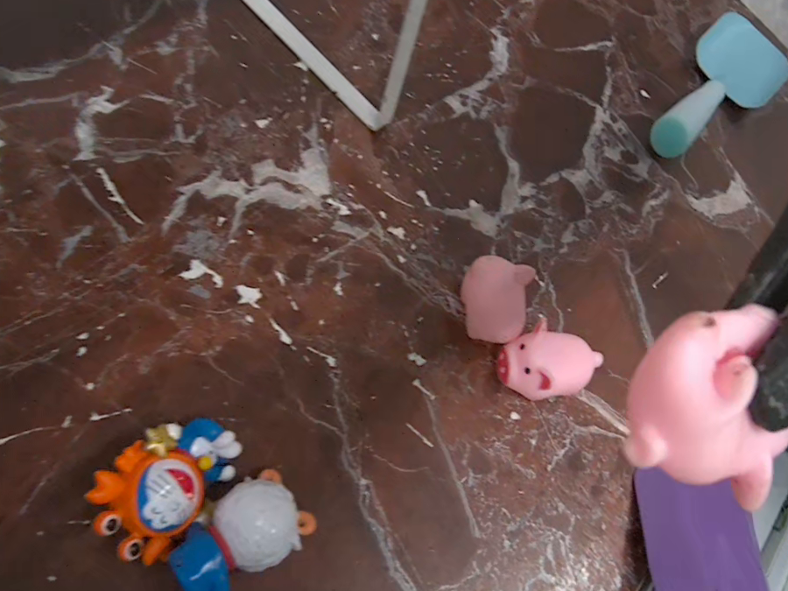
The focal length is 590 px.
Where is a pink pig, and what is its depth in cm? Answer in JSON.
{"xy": [698, 432], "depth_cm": 10.5}
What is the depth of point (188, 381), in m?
0.247
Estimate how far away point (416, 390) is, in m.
0.281
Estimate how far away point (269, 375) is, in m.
0.259
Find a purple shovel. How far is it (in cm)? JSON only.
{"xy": [698, 528], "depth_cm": 28.2}
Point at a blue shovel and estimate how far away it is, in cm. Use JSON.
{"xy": [744, 65], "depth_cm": 47.1}
